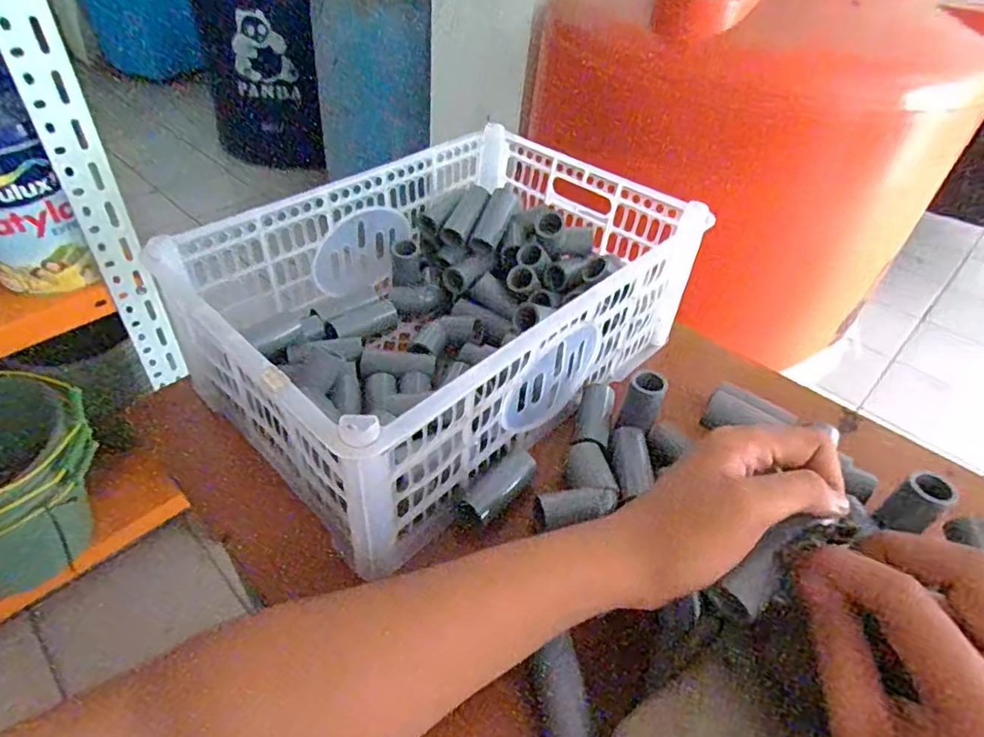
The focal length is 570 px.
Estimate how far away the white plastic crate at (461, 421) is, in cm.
51.7
